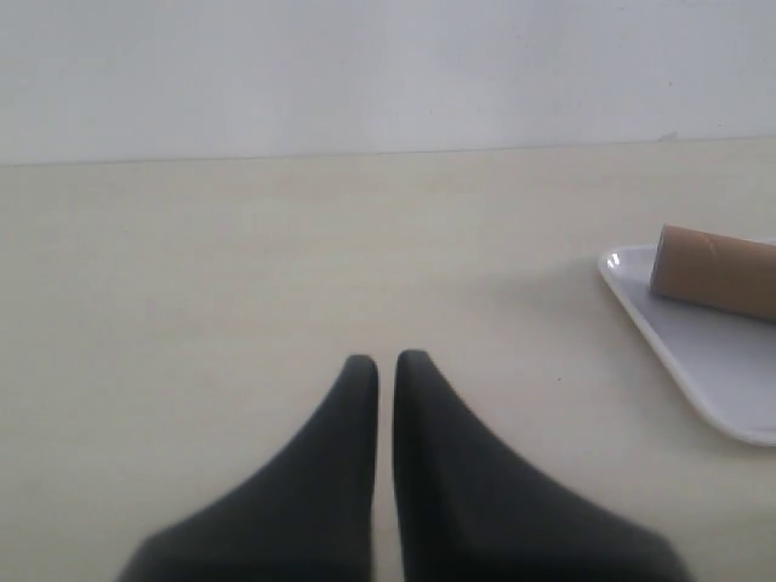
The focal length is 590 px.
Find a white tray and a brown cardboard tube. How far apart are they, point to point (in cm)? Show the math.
White tray: at (718, 354), depth ≈ 38.5 cm
Brown cardboard tube: at (725, 273), depth ≈ 39.8 cm
Offset across the image ≈ 5.3 cm
Depth offset = 39.8 − 38.5 = 1.3 cm
Total distance = √(offset across the image² + depth offset²) = √(5.3² + 1.3²) = 5.5 cm
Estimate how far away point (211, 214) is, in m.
0.570
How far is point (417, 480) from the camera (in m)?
0.083
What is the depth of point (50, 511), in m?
0.302
